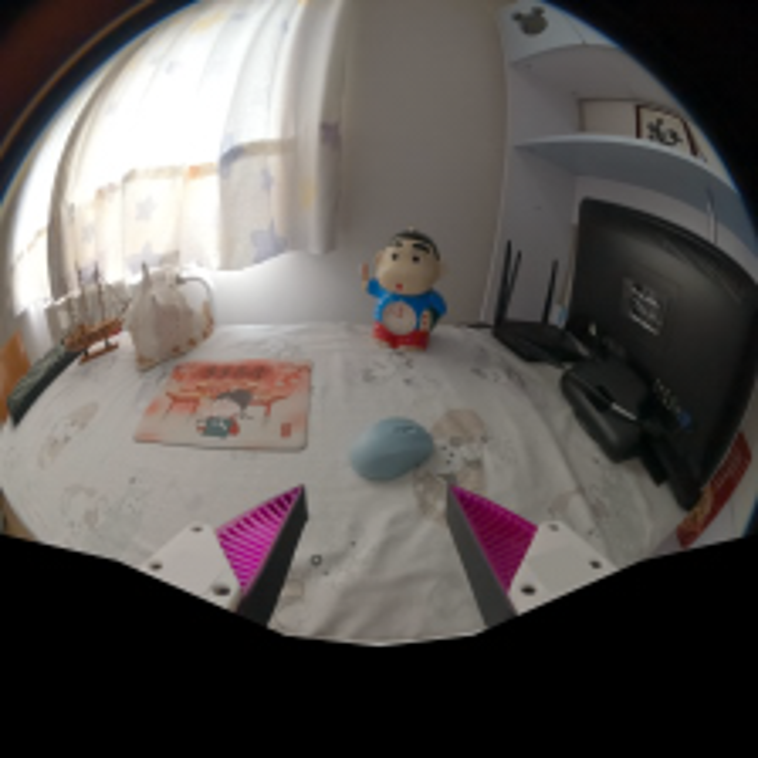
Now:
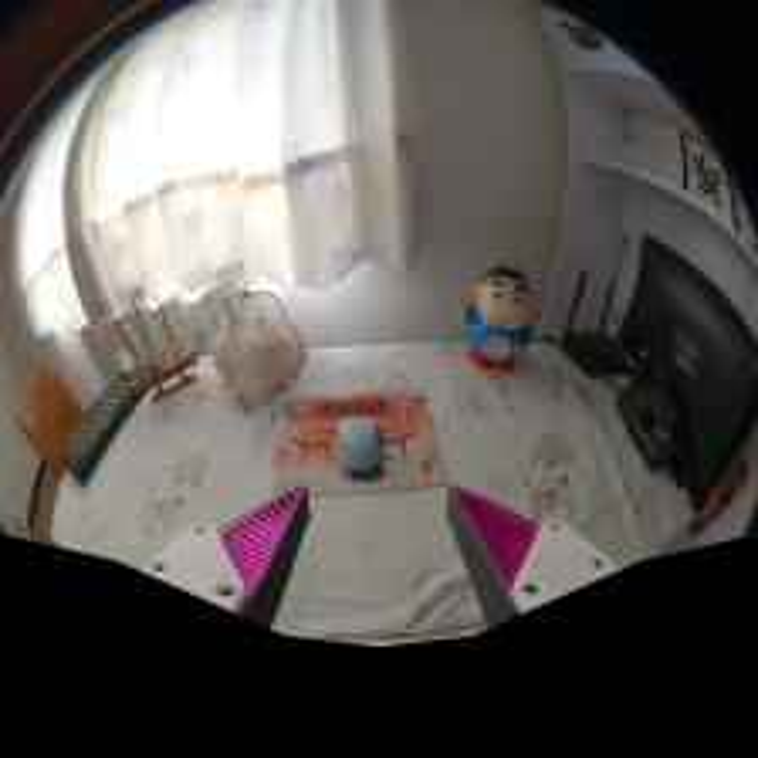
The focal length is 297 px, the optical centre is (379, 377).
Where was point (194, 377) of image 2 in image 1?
[116, 345]
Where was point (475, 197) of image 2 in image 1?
[403, 188]
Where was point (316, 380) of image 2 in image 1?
[212, 349]
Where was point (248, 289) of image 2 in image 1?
[181, 275]
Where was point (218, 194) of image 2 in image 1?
[170, 186]
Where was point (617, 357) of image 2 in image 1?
[564, 344]
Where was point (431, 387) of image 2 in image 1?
[322, 358]
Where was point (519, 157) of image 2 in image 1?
[452, 147]
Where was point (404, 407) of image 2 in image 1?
[284, 374]
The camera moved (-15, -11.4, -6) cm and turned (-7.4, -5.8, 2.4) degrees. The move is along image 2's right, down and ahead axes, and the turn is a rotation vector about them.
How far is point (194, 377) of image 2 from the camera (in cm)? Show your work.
Same point in image 1: (116, 345)
Lens distortion: too large to triangulate
Estimated depth ~ 58.0 cm
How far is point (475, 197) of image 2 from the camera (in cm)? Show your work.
Same point in image 1: (403, 188)
Lens distortion: too large to triangulate
Estimated depth ~ 65.8 cm
